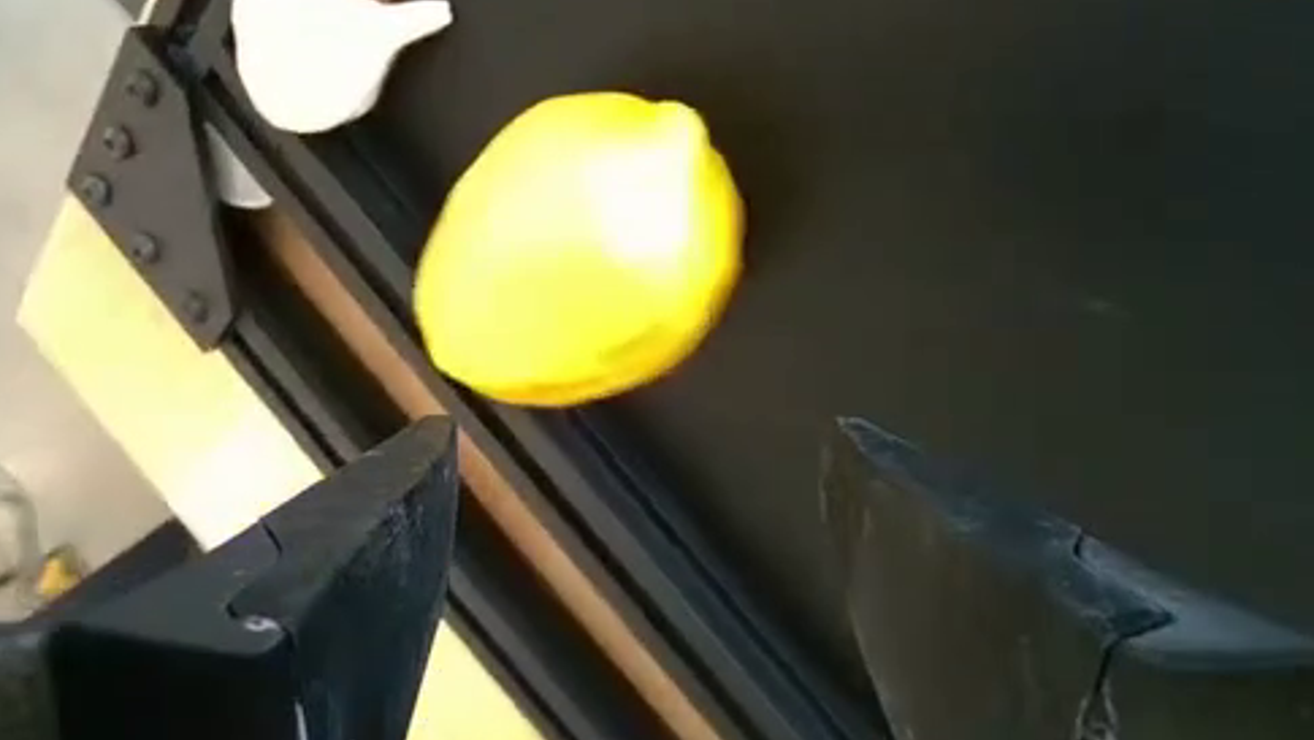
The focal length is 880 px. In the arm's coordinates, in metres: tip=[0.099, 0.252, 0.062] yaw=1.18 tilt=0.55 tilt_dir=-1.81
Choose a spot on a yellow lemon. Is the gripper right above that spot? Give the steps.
Yellow lemon: at (578, 264)
Going straight down, the gripper lands at: (825, 260)
Error right in the image ≈ -0.030 m
Error up in the image ≈ 0.009 m
Image right, in the arm's axes = (cos(yaw), sin(yaw)) = (cos(1.18), sin(1.18)) = (0.381, 0.925)
Image up, in the arm's axes = (-sin(yaw), cos(yaw)) = (-0.925, 0.381)
Move = error right × image right + error up × image up = -0.030 × (0.381, 0.925) + 0.009 × (-0.925, 0.381) = (-0.020, -0.024) m
New position = tip + move = (0.099, 0.252) + (-0.020, -0.024) = (0.079, 0.228) m
Length of the move = √((-0.020)² + (-0.024)²) = 0.031 m
Lined up (within 0.02 m)? 0.031 ≥ 0.02, so no
